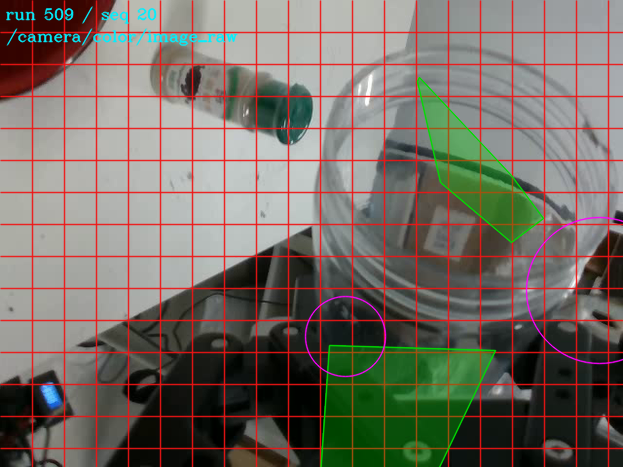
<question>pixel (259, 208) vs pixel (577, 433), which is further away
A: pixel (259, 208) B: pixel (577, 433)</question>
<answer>A</answer>
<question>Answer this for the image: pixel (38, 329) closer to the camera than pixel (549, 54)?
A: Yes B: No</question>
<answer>A</answer>
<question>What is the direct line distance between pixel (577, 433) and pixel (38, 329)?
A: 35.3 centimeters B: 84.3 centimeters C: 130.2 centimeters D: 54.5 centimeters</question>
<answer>A</answer>
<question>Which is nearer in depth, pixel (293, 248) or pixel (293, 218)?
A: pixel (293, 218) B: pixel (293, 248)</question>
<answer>A</answer>
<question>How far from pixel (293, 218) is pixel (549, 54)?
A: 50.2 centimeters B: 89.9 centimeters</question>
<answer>A</answer>
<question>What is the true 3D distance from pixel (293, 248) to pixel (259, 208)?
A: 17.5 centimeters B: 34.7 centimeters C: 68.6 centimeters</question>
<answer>C</answer>
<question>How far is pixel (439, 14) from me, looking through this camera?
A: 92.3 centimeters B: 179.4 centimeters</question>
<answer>A</answer>
